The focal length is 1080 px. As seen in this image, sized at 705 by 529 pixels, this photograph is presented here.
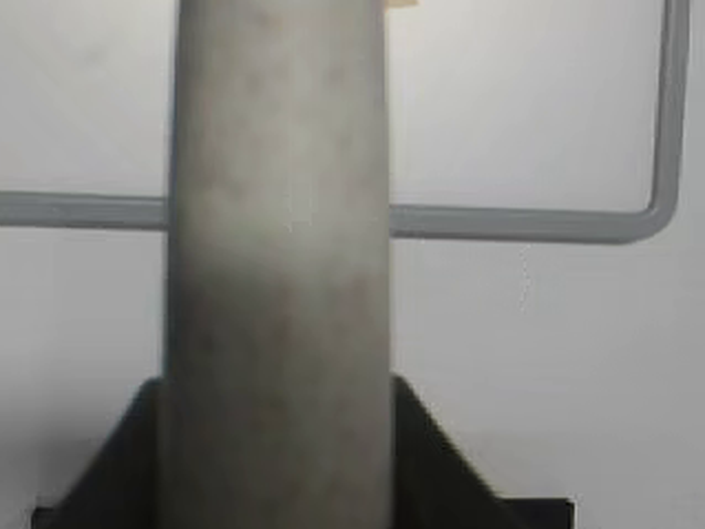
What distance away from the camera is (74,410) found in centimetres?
30.8

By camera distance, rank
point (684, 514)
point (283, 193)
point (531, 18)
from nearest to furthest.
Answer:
point (283, 193)
point (531, 18)
point (684, 514)

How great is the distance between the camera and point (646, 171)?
317 millimetres

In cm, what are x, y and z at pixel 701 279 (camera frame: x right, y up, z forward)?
(10.3, -0.4, 33.0)

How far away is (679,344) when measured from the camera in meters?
0.33

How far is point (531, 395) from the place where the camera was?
0.33 metres

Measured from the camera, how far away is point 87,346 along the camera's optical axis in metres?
0.31

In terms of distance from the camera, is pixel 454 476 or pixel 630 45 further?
pixel 630 45

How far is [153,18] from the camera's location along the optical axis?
0.29 m

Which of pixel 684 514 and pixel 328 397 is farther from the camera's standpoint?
pixel 684 514

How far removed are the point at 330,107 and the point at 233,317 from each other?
0.02m

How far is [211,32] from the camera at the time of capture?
86 mm

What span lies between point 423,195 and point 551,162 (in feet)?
0.12

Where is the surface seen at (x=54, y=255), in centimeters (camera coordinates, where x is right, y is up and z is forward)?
(-8.4, 0.2, 30.3)

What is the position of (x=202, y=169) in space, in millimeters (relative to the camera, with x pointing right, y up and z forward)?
(-12, 8, 86)

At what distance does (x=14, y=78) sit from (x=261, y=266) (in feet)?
0.75

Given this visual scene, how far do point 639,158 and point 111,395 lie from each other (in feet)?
0.55

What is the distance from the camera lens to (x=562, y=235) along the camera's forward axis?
316 millimetres

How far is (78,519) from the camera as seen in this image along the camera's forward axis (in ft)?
0.29

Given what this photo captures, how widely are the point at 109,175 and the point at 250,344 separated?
0.22 metres

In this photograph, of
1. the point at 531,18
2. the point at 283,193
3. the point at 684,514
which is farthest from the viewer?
the point at 684,514

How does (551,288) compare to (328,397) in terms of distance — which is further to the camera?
(551,288)

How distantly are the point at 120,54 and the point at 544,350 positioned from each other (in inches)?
5.90
